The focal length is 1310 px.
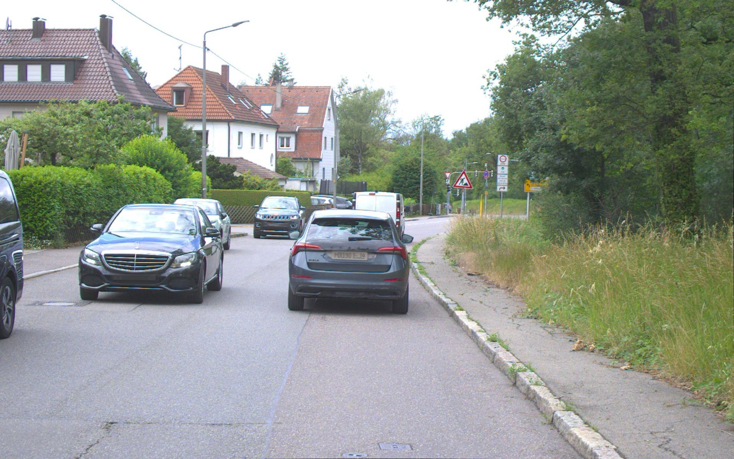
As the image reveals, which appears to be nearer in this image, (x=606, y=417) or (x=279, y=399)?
(x=606, y=417)

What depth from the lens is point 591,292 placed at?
16.6 metres

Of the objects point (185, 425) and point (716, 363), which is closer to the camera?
point (185, 425)

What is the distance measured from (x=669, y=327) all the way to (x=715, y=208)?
1546 centimetres

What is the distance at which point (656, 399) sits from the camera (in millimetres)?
10310

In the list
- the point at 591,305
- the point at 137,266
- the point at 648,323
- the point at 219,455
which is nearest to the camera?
the point at 219,455

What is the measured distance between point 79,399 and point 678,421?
448 cm

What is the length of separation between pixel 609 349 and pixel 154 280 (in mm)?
7702

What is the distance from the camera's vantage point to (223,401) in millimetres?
10186

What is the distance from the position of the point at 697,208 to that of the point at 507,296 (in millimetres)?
7924

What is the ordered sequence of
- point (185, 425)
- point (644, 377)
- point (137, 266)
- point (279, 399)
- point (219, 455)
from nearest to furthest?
point (219, 455) → point (185, 425) → point (279, 399) → point (644, 377) → point (137, 266)

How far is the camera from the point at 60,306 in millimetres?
18002

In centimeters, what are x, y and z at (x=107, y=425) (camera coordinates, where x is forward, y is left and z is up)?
(905, 177, -138)

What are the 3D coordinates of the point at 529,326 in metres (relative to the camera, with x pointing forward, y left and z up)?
(16.22, -2.05, -1.25)

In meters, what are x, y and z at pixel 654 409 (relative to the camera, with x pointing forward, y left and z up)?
(9.82, -2.17, -1.37)

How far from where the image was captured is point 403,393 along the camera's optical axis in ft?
35.6

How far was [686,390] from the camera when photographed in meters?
10.8

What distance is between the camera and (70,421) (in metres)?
9.19

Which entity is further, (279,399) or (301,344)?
(301,344)

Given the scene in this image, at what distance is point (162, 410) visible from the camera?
9.65m

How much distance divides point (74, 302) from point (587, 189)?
70.7 feet

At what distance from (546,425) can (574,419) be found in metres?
0.44

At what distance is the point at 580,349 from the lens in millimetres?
13862
